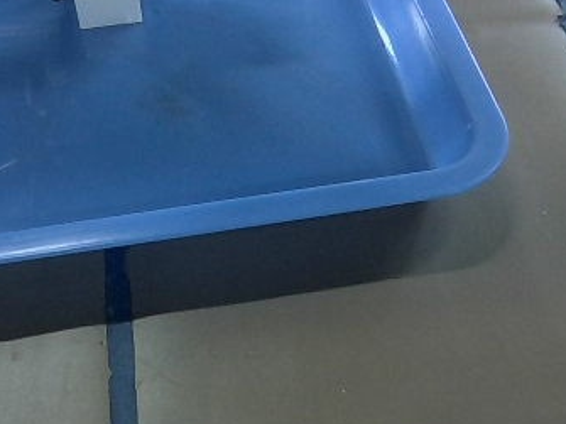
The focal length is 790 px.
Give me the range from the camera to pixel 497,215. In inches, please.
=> ~13.5 inches
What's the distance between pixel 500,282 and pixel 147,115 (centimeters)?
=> ~17.5 centimeters
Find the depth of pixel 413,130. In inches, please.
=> ~14.5 inches
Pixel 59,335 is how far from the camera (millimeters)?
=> ~298 millimeters
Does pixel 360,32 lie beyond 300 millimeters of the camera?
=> Yes
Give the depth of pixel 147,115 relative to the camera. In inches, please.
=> ~14.6 inches
